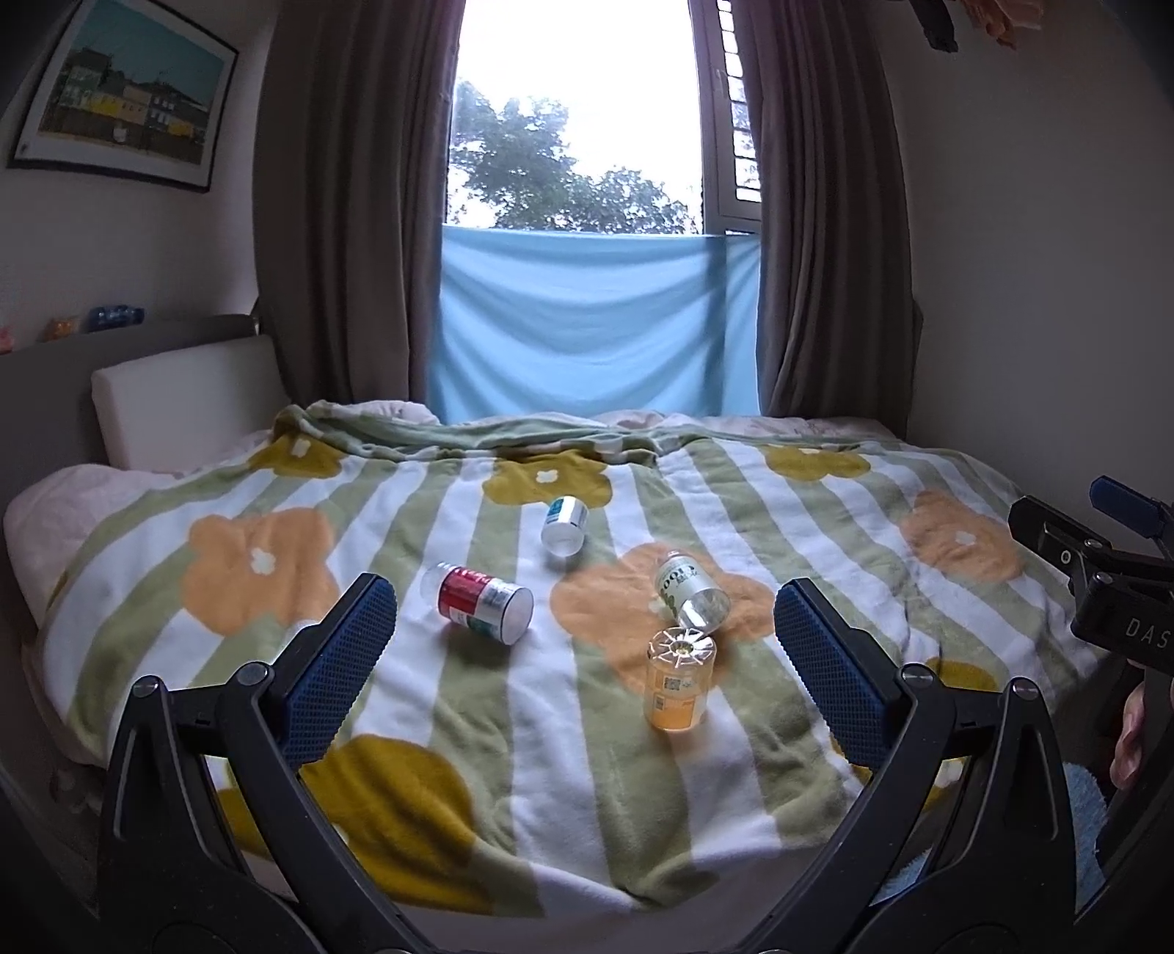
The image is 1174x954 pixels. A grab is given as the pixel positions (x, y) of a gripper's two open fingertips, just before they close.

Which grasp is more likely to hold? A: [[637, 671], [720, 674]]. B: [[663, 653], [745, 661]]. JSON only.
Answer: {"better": "A", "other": "finger_hits_object"}

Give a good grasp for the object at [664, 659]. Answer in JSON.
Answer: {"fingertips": [[635, 666], [722, 677]]}

